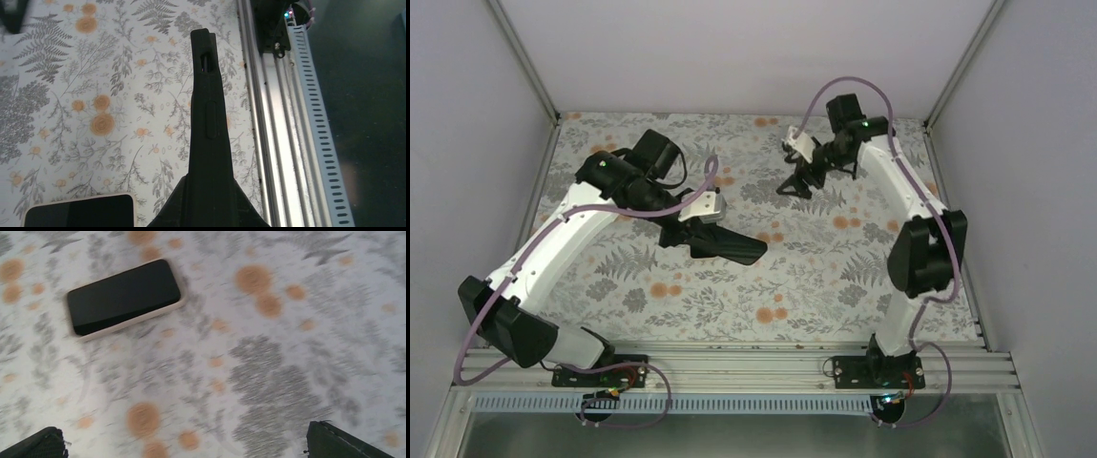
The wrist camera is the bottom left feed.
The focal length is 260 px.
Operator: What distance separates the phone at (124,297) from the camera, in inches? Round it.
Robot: 13 inches.
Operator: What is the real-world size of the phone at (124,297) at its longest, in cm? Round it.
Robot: 15 centimetres.
